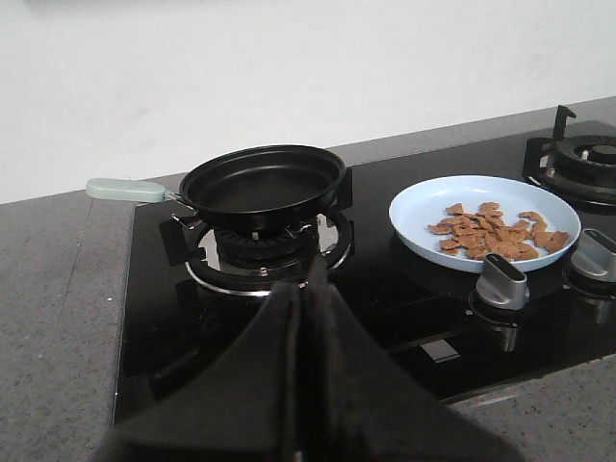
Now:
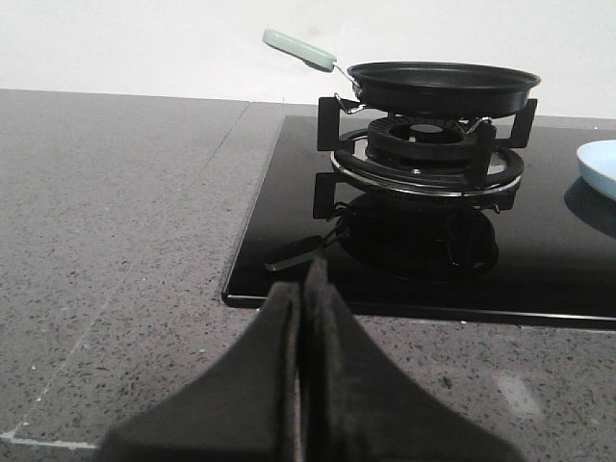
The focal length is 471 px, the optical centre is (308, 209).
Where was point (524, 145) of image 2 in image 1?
[350, 204]
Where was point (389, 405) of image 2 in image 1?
on the gripper
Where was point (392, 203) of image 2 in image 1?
[247, 313]
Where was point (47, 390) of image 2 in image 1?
out of view
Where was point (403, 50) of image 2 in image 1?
[234, 112]
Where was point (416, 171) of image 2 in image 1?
[263, 270]
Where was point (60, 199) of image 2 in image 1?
out of view
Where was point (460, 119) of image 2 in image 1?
[288, 226]
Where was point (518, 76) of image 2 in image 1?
[329, 157]
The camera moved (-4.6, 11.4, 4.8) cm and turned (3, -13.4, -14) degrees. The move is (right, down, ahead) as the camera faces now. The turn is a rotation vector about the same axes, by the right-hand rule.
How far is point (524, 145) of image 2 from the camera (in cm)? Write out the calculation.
In image 1: (350, 204)
Lens distortion: small
Without the rotation = (350, 204) rotated by (-3, 13.4, 14) degrees = (461, 254)
Shift in y = 254 − 145 = 109 px
Pixels from centre = 254 − 209 = 45 px
Depth = (focal length × move down − pixels from centre × move ahead) ÷ shift = (471 × 11.4 − 45 × 4.8) ÷ 109 = (5369.4 − 216) ÷ 109 = 5153.4 ÷ 109 = 47.3 cm
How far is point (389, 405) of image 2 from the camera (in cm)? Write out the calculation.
In image 1: it moves with the camera, so can't triangulate
Depth ≈ 6.7 cm
